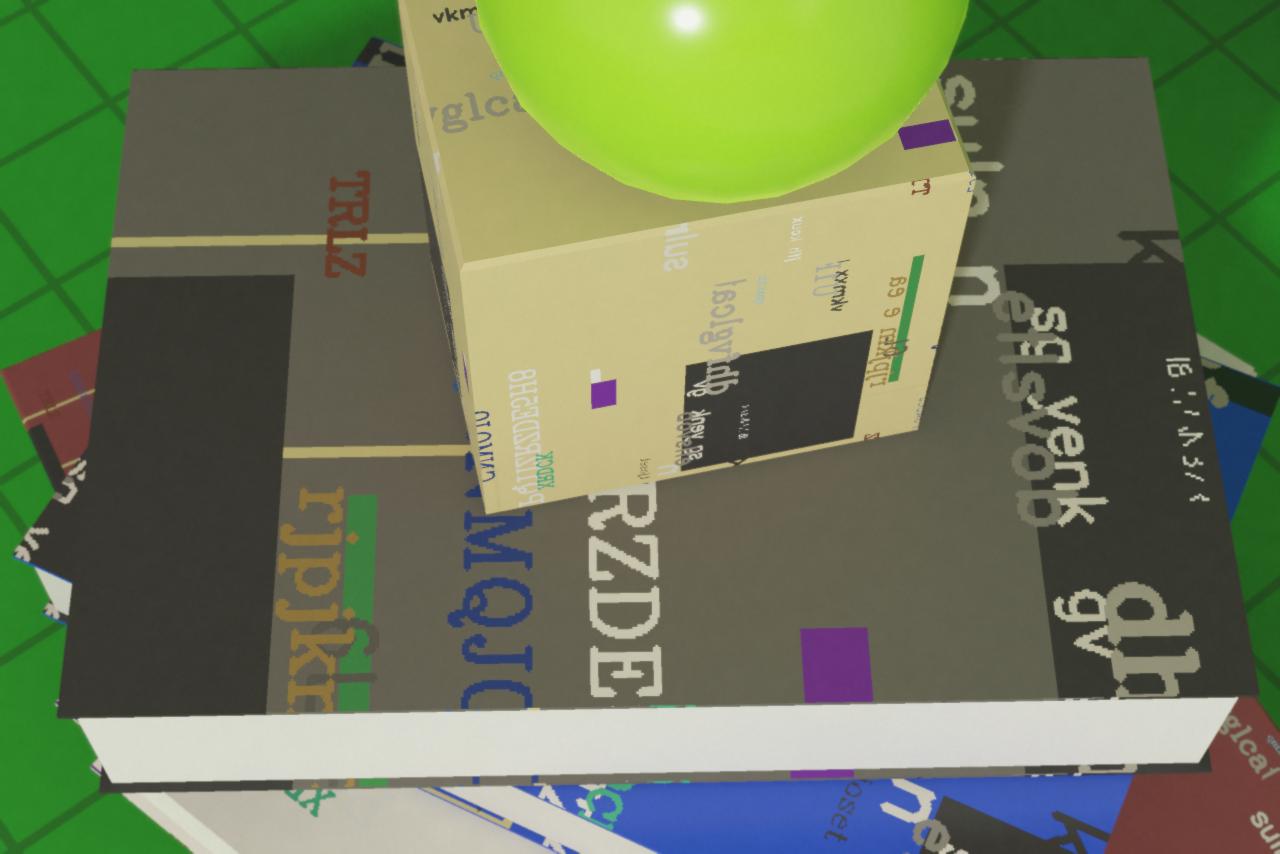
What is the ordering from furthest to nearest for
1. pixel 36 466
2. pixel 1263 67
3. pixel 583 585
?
pixel 1263 67 > pixel 36 466 > pixel 583 585

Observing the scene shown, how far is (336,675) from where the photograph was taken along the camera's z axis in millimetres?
334

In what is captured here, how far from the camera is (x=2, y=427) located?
0.543 m

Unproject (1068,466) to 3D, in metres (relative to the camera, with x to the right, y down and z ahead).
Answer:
(0.068, 0.006, 0.353)

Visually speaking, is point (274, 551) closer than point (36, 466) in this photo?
Yes

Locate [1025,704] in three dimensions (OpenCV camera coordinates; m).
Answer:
(0.059, 0.042, 0.339)

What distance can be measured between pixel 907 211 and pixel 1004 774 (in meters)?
0.107

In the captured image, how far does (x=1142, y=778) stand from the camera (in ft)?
1.378

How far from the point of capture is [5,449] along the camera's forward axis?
54.0 centimetres

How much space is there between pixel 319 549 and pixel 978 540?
10.3cm

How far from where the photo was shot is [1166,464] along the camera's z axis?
1.160ft

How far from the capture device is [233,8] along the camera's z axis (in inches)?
24.02

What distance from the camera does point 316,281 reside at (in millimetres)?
370

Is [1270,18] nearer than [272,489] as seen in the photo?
No

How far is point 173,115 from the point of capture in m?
0.387

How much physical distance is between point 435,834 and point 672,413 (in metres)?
0.095

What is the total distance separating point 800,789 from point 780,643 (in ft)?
0.113
